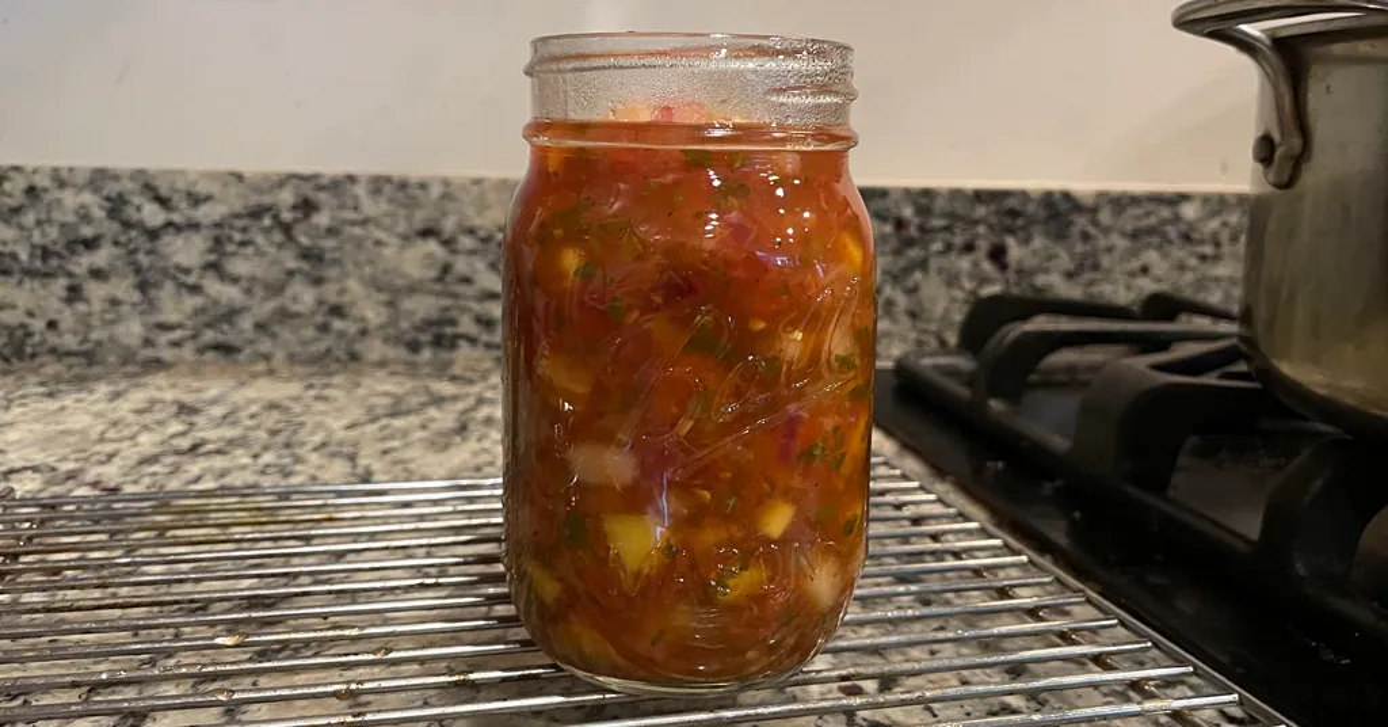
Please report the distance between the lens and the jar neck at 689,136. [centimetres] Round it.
It's 39 cm away.

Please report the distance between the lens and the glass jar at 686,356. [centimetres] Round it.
It's 39 cm away.

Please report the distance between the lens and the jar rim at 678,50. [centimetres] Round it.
It's 40 cm away.

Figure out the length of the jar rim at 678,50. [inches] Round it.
Estimated 3 in.

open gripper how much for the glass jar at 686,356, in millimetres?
95 mm or so.

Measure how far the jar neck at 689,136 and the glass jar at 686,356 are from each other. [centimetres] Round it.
Estimated: 6 cm.

